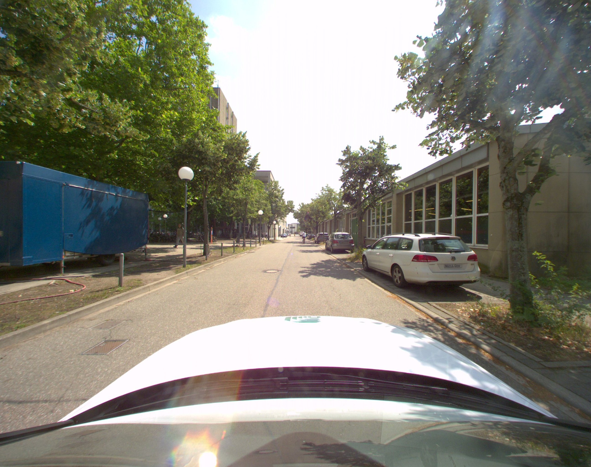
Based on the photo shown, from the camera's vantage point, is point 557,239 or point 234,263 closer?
point 557,239

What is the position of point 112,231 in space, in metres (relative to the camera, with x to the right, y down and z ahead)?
(-6.98, -0.02, 8.26)

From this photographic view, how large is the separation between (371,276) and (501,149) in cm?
481

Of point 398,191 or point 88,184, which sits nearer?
point 88,184

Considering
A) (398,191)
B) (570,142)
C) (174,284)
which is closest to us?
(570,142)

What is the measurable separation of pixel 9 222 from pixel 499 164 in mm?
10886

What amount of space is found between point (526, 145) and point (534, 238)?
5509mm

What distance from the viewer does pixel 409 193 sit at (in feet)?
48.9

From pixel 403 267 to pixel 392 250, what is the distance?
0.81m

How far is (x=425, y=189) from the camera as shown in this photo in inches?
481

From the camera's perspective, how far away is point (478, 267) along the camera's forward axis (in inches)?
211

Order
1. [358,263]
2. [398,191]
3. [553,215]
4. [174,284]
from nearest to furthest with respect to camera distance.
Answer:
[174,284], [553,215], [358,263], [398,191]

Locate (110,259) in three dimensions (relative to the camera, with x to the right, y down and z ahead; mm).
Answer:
(-7129, 1018, 8353)

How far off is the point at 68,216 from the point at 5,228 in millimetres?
1244

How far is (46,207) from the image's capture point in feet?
19.8

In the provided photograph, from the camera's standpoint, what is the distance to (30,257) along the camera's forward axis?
5.68 meters

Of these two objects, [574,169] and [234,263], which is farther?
[234,263]

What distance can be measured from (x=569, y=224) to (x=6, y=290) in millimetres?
15209

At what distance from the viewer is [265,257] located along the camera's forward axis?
13709mm

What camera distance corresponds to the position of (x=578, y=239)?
23.0 feet

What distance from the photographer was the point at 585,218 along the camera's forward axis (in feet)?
23.1

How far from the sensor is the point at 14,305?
4.01 metres

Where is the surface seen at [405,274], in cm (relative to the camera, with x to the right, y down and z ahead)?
(275, 107, 573)
